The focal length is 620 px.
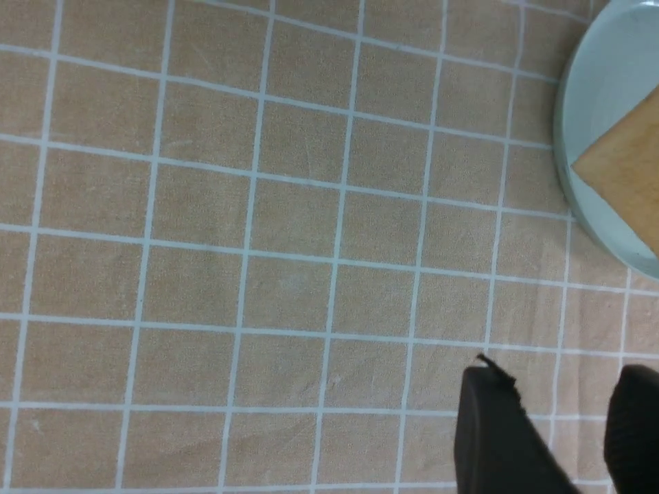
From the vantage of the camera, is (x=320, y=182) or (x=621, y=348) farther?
(x=621, y=348)

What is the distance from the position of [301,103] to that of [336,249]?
3.06 inches

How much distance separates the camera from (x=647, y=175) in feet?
1.052

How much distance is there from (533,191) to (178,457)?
249 millimetres

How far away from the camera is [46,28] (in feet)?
0.910

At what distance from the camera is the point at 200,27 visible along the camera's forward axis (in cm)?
30.2

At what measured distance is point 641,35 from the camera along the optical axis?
0.393m

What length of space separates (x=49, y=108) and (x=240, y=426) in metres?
0.175

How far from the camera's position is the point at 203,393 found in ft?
0.992

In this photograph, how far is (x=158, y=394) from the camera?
294mm

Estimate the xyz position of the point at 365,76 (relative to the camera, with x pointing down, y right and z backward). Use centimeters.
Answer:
(-9.1, 1.9, -33.4)

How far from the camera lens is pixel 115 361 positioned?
28.8 cm

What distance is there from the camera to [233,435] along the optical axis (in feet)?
1.009

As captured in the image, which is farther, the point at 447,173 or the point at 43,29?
the point at 447,173

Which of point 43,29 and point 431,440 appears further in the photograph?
point 431,440

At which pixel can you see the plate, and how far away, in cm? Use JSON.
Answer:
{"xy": [603, 89], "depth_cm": 38.3}

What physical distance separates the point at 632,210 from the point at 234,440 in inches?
9.39

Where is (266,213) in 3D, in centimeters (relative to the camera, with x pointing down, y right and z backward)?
(-1.7, -3.2, -31.4)
